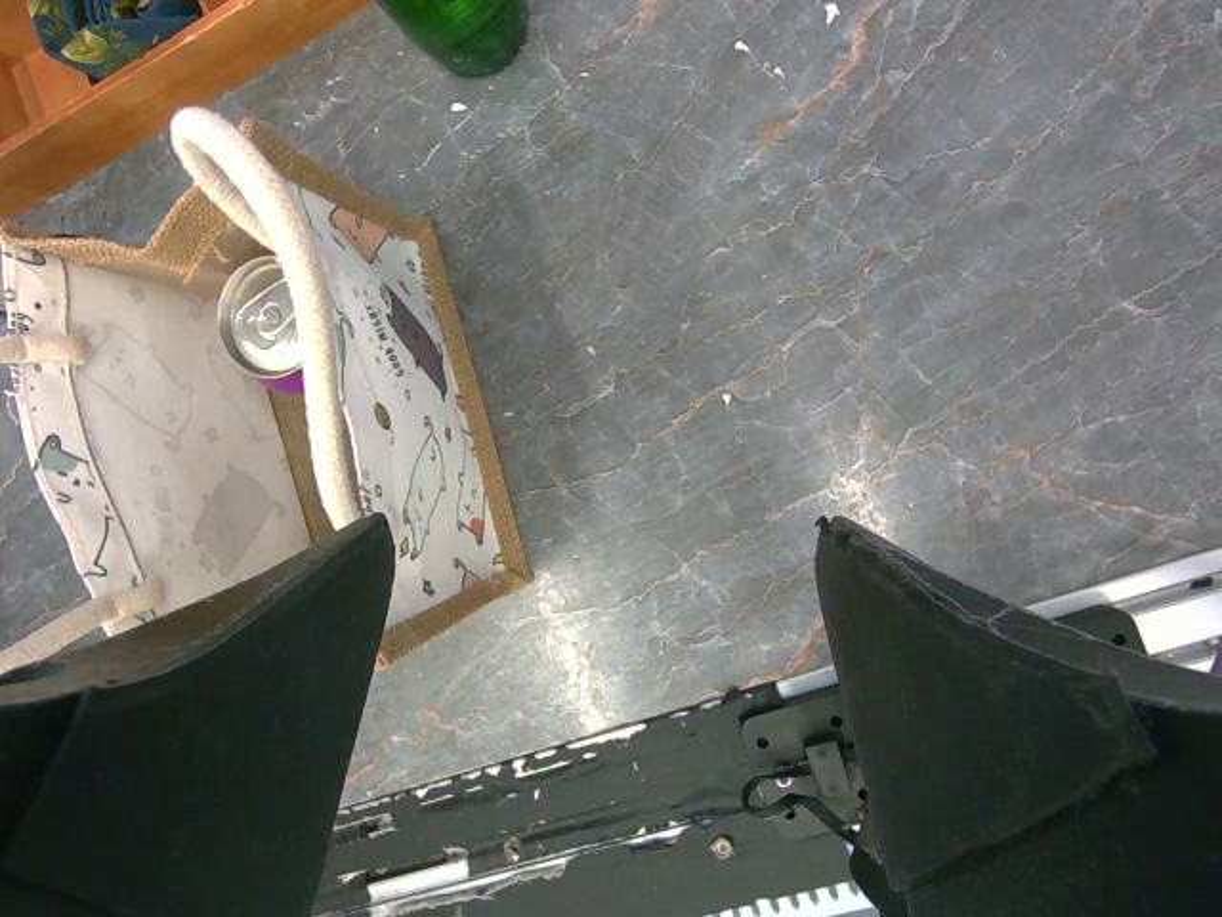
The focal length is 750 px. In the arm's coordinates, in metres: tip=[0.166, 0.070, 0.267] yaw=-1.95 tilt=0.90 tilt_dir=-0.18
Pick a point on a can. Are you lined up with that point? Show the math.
Can: pixel (256, 319)
Spot straight below the gripper: (718, 485)
Offset right in the picture ~ -0.194 m
Offset up in the picture ~ 0.077 m
Picture right, in the arm's axes = (cos(yaw), sin(yaw)) = (cos(-1.95), sin(-1.95)) = (-0.370, -0.929)
Picture up, in the arm's axes = (-sin(yaw), cos(yaw)) = (0.929, -0.370)
Move = offset right * picture right + offset up * picture up = -0.194 * (-0.370, -0.929) + 0.077 * (0.929, -0.370) = (0.143, 0.152) m
New position = tip + move = (0.166, 0.070) + (0.143, 0.152) = (0.309, 0.222) m
Distance to move = sqrt(0.143**2 + 0.152**2) = 0.209 m
Lined up (within 0.02 m)? 0.209 >= 0.02, so no
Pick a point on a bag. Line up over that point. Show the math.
Bag: pixel (184, 476)
Spot straight below the gripper: (718, 485)
Offset right in the picture ~ -0.266 m
Offset up in the picture ~ 0.005 m
Picture right, in the arm's axes = (cos(yaw), sin(yaw)) = (cos(-1.95), sin(-1.95)) = (-0.370, -0.929)
Picture up, in the arm's axes = (-sin(yaw), cos(yaw)) = (0.929, -0.370)
Move = offset right * picture right + offset up * picture up = -0.266 * (-0.370, -0.929) + 0.005 * (0.929, -0.370) = (0.103, 0.245) m
New position = tip + move = (0.166, 0.070) + (0.103, 0.245) = (0.269, 0.315) m
Distance to move = sqrt(0.103**2 + 0.245**2) = 0.266 m
Lined up already (within 0.02 m)? 0.266 >= 0.02, so no
